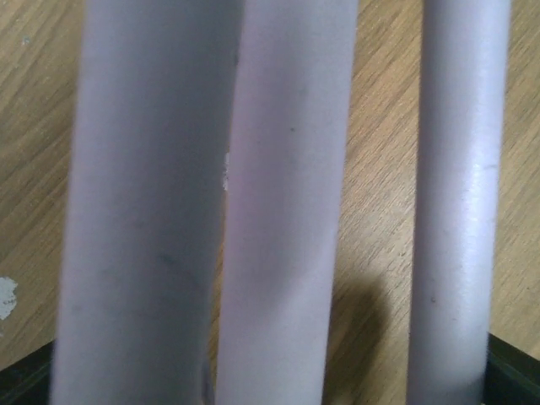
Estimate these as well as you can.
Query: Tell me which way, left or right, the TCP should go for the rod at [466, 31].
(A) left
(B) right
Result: B
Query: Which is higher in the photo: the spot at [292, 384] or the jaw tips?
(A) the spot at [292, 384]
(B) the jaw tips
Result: B
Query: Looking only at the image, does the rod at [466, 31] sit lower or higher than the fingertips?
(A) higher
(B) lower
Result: A
